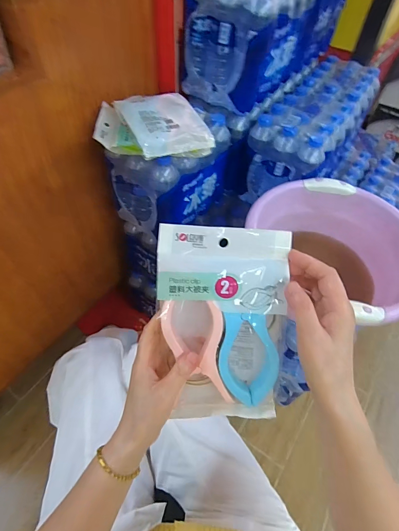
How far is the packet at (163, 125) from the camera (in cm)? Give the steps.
Edge pixels: (113, 102), (214, 146)
Real span ~ 20.8 cm
Span in pixels = sqrt((214 - 113)**2 + (146 - 102)**2) = 110 px
Focal length ~ 310 px
Distance = focal length * real span / span in pixels = 310 * 20.8 / 110 = 58.6 cm
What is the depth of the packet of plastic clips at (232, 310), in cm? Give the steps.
Edge pixels: (226, 227), (226, 416)
Real span ~ 20.5 cm
Span in pixels = 416 - 227 = 189 px
Distance = focal length * real span / span in pixels = 310 * 20.5 / 189 = 33.6 cm
